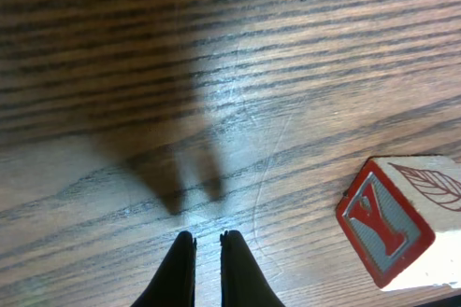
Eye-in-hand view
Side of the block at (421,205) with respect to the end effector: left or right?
Right, that's it.

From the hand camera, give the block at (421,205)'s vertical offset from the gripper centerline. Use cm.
A correction of 2.0 cm up.

